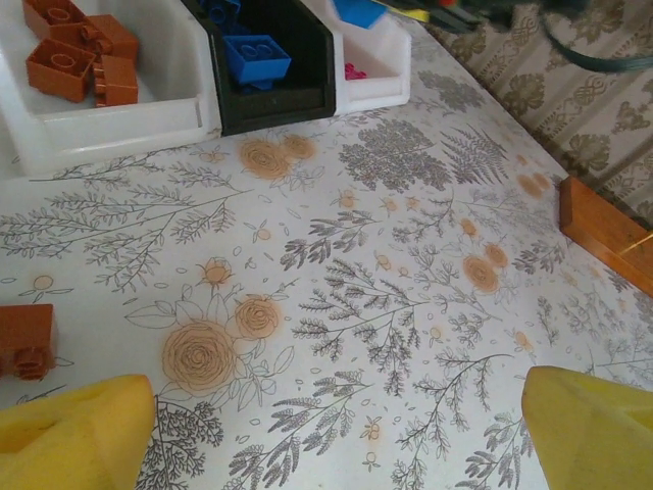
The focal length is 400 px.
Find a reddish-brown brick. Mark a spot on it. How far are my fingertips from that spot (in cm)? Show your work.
Where the fingertips would meet: pixel (337, 391), depth ≈ 9.4 cm
Reddish-brown brick: pixel (27, 340), depth ≈ 16.1 cm
Ahead = object depth - fingertip depth = 16.1 - 9.4 = 6.7 cm
Right of the fingertips ≈ -12.6 cm
Down from the fingertips ≈ 0.4 cm
Total distance = √(ahead² + right² + down²) = √(6.7² + (-12.6)² + 0.4²) = 14.3 cm
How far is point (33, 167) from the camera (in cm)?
20.7
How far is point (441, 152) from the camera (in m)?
0.465
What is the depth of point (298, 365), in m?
0.240
